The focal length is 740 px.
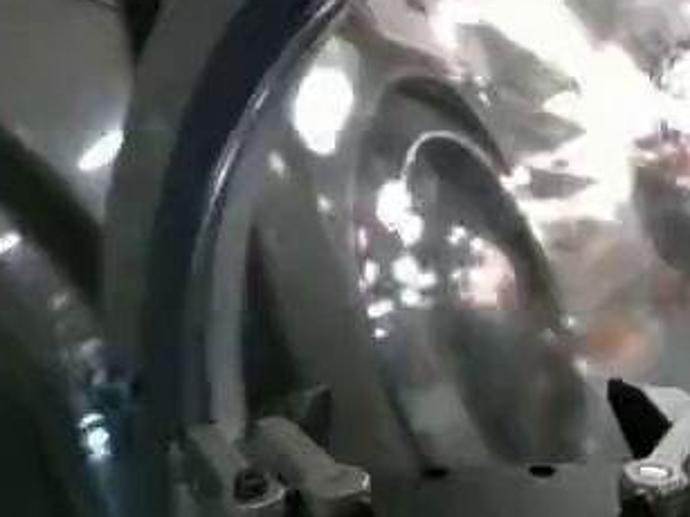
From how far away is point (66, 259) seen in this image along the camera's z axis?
1.326 ft

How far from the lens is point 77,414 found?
392mm

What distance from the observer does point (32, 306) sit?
388mm

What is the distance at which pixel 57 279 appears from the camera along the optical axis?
1.307 ft

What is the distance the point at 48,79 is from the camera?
1.415 ft

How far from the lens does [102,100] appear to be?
46.0 cm

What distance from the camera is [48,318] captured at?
39.1cm
